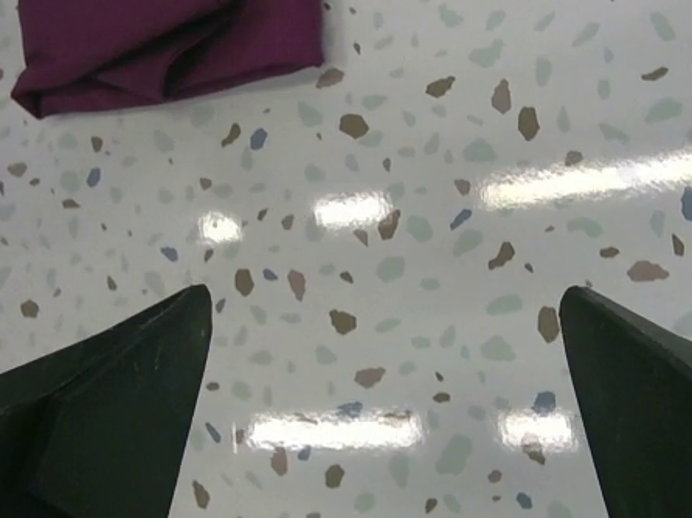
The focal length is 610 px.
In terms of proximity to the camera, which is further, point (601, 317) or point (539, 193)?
point (539, 193)

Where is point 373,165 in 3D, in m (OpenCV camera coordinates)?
(0.018, -0.061, 0.392)

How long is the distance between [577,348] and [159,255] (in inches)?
14.54

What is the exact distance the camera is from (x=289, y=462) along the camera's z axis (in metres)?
0.407

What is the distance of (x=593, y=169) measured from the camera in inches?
13.37

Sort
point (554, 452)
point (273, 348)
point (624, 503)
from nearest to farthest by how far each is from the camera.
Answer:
point (624, 503) < point (554, 452) < point (273, 348)

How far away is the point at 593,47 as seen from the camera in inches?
13.44

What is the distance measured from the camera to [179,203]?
448 millimetres

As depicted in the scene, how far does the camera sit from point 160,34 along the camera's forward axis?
15.66 inches

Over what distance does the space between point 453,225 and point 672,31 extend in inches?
6.56

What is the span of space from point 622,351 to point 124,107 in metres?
0.436

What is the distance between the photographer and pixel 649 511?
0.099 metres

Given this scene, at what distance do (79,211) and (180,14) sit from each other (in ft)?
0.598

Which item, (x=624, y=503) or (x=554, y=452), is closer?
(x=624, y=503)

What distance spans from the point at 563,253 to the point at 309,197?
0.167 meters

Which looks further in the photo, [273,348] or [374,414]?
[273,348]

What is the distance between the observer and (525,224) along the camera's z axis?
354mm

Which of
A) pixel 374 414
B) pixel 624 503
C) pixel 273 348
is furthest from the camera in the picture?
pixel 273 348

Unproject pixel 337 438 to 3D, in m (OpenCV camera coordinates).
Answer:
(-0.005, 0.113, 0.395)

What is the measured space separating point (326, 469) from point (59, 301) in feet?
0.814

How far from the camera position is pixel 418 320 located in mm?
377

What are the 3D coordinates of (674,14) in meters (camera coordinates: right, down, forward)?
(0.186, -0.138, 0.325)

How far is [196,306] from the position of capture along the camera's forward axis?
5.54 inches
